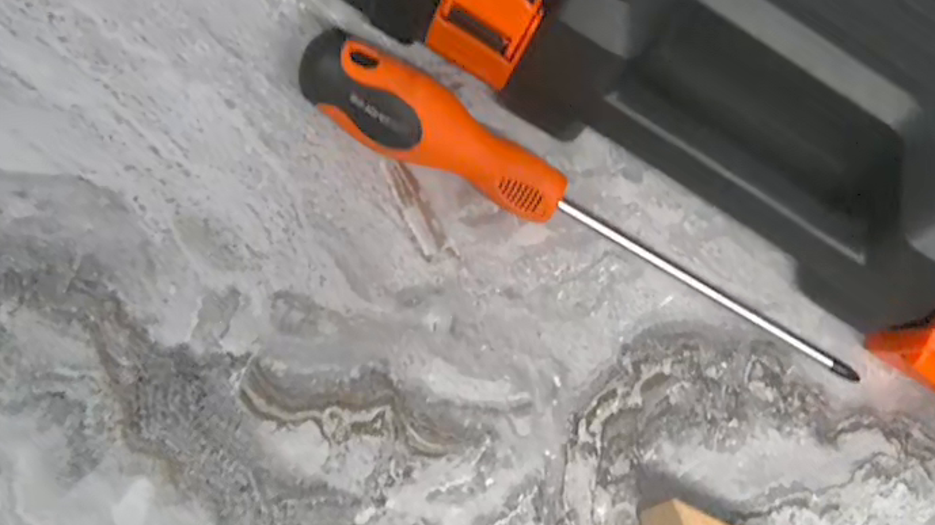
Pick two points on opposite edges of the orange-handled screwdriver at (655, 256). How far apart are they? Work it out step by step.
Actual size ≈ 25.5 cm
Opposite edges: (303, 57), (854, 369)
Apparent size = √((854 − 303)² + (369 − 57)²) = 633 px
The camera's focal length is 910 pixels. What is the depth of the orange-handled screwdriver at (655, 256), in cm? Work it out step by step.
Distance = focal length × actual size ÷ apparent size = 910 × 25.5 ÷ 633 = 36.7 cm
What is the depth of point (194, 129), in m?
0.339
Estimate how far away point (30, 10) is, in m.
0.337
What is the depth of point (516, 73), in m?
0.356
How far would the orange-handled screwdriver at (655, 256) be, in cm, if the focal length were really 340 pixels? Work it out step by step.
Distance = focal length × actual size ÷ apparent size = 340 × 25.5 ÷ 633 = 13.7 cm
